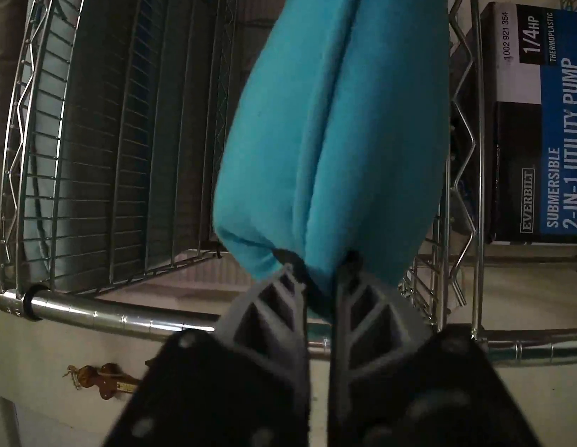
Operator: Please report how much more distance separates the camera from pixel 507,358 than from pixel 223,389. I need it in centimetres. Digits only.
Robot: 14.2
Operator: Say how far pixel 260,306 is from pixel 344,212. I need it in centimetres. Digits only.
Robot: 3.9
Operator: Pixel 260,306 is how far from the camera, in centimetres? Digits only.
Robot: 9.6
